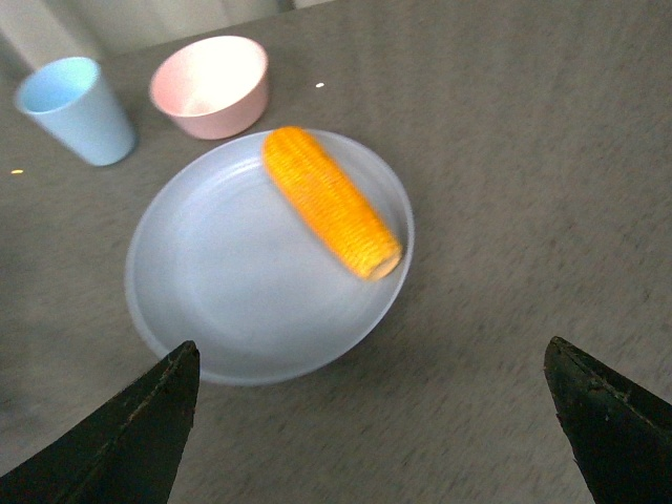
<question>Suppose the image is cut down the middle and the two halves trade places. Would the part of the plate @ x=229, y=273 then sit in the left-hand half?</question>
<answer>No.</answer>
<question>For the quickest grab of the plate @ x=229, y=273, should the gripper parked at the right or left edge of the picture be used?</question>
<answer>Left.</answer>
